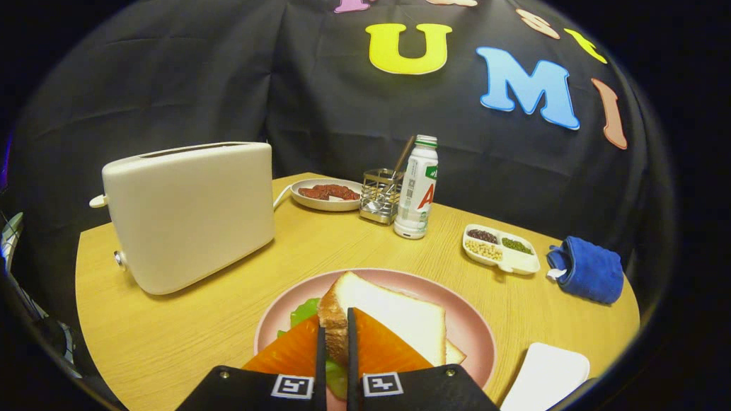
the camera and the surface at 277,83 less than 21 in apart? Nope
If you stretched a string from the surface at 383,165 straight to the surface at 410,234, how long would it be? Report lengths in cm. 38.5 cm
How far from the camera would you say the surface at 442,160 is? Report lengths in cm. 64.5 cm
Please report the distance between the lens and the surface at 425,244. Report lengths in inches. 15.5 in
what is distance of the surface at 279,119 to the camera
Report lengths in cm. 83.0 cm
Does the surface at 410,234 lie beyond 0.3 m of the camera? Yep
